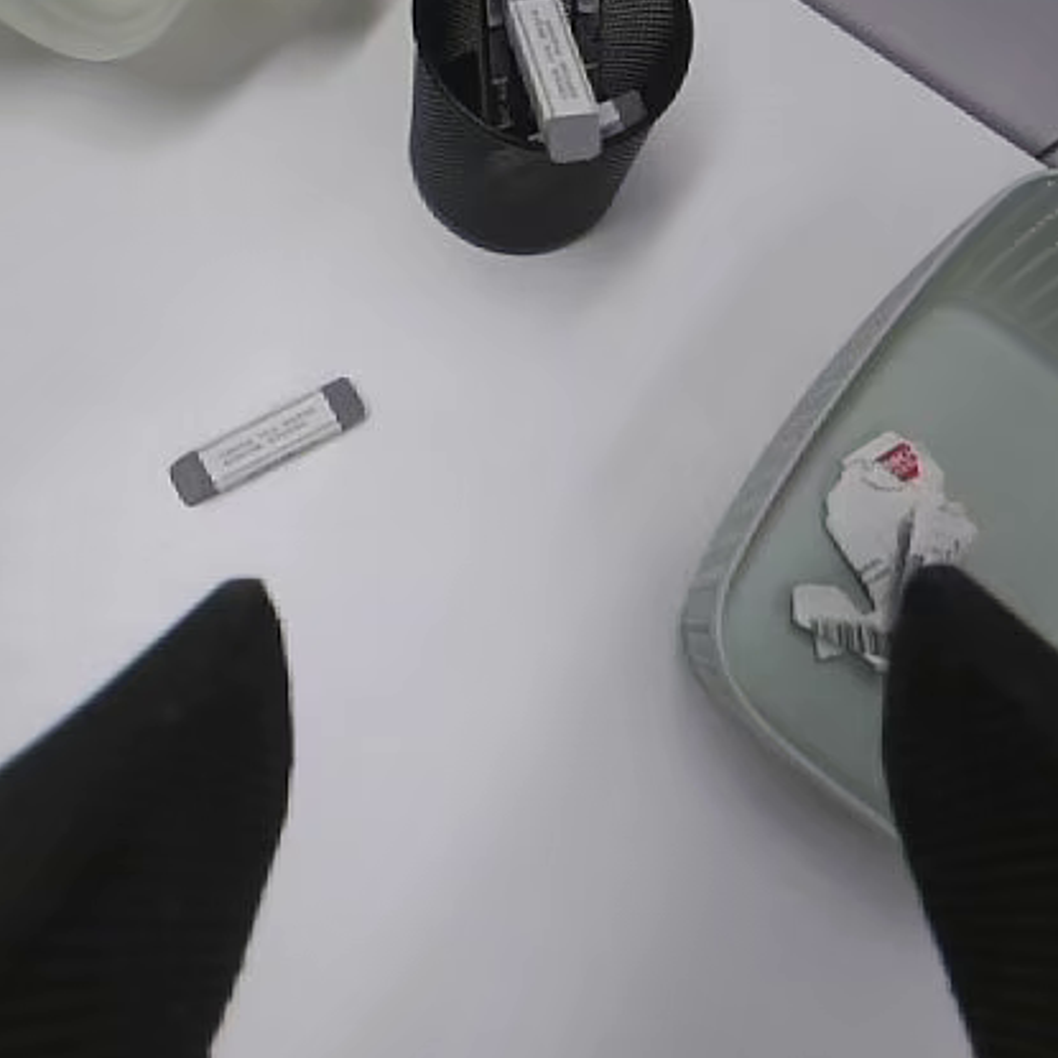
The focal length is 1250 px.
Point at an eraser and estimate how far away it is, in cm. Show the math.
Location: (263, 444)
Edge pixels: (176, 488), (358, 397)
Span in pixels = √((358 - 176)² + (488 - 397)²) = 203 px
Actual span ≈ 6.4 cm
Distance from the camera = focal length · actual span / span in pixels = 1250 · 6.4 / 203 = 39.4 cm
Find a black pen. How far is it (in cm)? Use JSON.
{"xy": [495, 31], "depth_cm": 38.2}
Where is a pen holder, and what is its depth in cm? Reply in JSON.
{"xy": [495, 189], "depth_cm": 38.9}
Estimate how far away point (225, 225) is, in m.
0.422
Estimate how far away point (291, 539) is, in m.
0.409
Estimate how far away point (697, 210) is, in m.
0.451
